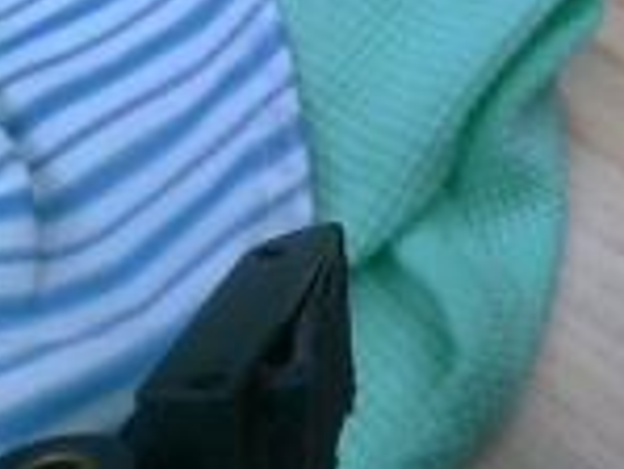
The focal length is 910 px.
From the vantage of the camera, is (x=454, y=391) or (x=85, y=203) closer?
(x=454, y=391)

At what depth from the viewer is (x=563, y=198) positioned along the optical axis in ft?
0.502

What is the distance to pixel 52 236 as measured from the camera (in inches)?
5.74

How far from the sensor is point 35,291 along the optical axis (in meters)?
0.138

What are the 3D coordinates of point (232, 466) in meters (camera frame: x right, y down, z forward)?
(-0.005, 0.017, 0.070)

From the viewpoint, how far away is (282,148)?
0.148 meters

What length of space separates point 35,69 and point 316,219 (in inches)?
2.09

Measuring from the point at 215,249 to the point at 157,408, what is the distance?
2.76 inches

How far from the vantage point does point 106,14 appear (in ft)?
0.560

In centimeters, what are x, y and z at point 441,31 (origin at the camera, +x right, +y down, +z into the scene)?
(2.2, -3.4, 15.1)

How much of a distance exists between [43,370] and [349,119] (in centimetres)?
5.9

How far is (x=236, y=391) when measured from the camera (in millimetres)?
70

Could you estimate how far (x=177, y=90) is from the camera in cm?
15.9

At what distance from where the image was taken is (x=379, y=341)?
0.148 metres

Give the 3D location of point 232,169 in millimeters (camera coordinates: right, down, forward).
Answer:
(-11, -10, 147)

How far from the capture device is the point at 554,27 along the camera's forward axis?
14.9cm

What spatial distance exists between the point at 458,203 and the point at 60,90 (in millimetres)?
67

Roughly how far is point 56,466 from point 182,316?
2.51 inches

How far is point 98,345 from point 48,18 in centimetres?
6.8
